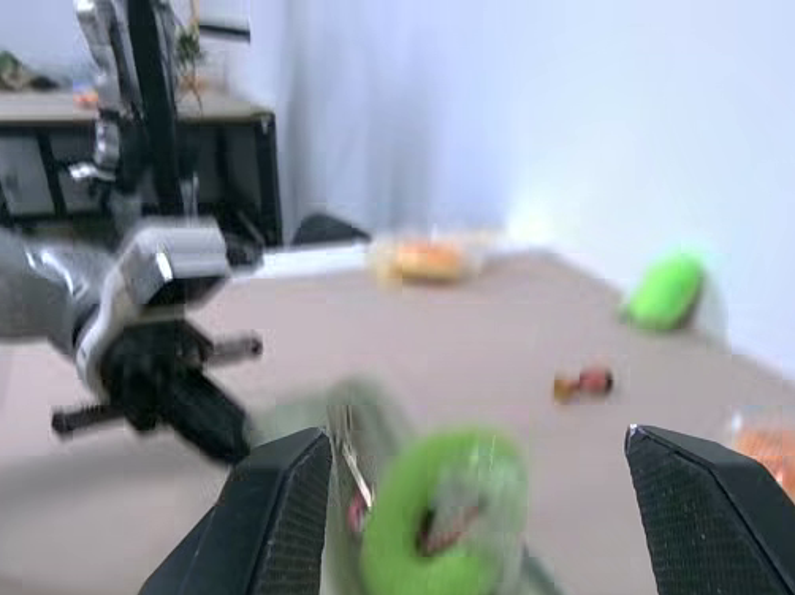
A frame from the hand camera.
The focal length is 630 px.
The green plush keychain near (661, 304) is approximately 7 cm in width.
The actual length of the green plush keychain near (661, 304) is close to 10 cm.
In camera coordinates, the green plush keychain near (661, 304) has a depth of 74 cm.
